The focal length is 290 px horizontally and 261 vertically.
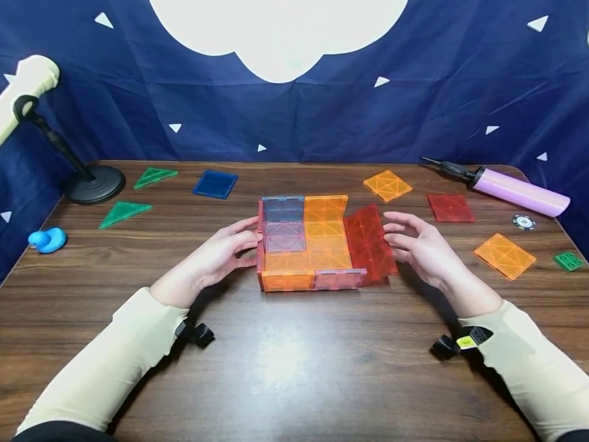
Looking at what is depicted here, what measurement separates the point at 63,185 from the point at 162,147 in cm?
21.6

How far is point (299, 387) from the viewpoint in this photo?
15.29 inches

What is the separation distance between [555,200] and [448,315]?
1.139 ft

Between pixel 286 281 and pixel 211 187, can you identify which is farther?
pixel 211 187

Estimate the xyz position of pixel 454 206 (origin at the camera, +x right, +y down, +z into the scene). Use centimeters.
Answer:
(32.9, -3.3, 59.3)

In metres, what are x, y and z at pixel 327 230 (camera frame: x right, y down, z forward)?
(0.064, 0.020, 0.549)

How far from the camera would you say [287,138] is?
61.0 centimetres

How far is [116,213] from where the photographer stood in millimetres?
570

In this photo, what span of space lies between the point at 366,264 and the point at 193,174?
427 millimetres

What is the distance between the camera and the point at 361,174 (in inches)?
25.44

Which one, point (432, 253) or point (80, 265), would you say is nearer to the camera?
point (432, 253)

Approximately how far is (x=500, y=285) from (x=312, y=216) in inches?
13.62

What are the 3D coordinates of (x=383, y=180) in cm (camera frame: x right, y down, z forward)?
(19.6, -9.8, 63.3)

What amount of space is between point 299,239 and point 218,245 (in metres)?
0.180

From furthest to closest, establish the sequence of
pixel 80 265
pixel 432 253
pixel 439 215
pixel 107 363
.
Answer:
pixel 439 215
pixel 80 265
pixel 432 253
pixel 107 363

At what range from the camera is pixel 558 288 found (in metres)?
0.492

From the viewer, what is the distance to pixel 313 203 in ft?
1.685

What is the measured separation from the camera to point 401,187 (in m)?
0.627

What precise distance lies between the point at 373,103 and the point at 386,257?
1.040 feet

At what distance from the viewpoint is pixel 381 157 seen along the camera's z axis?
0.660m

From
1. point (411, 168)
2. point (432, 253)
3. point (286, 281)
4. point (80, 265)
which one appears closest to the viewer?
point (432, 253)

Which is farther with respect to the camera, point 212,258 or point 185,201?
point 185,201

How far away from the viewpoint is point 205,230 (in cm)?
55.2
